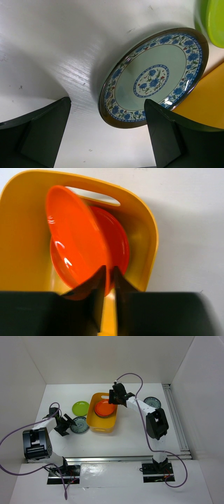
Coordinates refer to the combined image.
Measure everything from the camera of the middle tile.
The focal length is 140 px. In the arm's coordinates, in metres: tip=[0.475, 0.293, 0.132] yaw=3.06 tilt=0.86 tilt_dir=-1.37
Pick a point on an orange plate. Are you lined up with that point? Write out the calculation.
Orange plate: at (120, 243)
Spot straight below the gripper: (123, 261)
Offset right in the image ≈ -0.004 m
Offset up in the image ≈ 0.027 m
Image right, in the arm's axes = (cos(yaw), sin(yaw)) = (cos(3.06), sin(3.06)) = (-0.997, 0.082)
Image up, in the arm's axes = (-sin(yaw), cos(yaw)) = (-0.082, -0.997)
Move = offset right · image right + offset up · image up = -0.004 · (-0.997, 0.082) + 0.027 · (-0.082, -0.997) = (0.002, -0.027) m
Target = tip + move = (0.475, 0.293) + (0.002, -0.027) = (0.477, 0.266) m
Length of the move = √(0.002² + (-0.027)²) = 0.027 m
Lined up (within 0.02 m)? 0.027 ≥ 0.02, so no
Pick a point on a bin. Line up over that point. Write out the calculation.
Bin: at (21, 238)
Spot straight below the gripper: (123, 261)
Offset right in the image ≈ -0.151 m
Offset up in the image ≈ 0.035 m
Image right, in the arm's axes = (cos(yaw), sin(yaw)) = (cos(3.06), sin(3.06)) = (-0.997, 0.082)
Image up, in the arm's axes = (-sin(yaw), cos(yaw)) = (-0.082, -0.997)
Move = offset right · image right + offset up · image up = -0.151 · (-0.997, 0.082) + 0.035 · (-0.082, -0.997) = (0.148, -0.047) m
Target = tip + move = (0.475, 0.293) + (0.148, -0.047) = (0.623, 0.246) m
Length of the move = √(0.148² + (-0.047)²) = 0.155 m
Already lined up (within 0.02 m)? 0.155 ≥ 0.02, so no
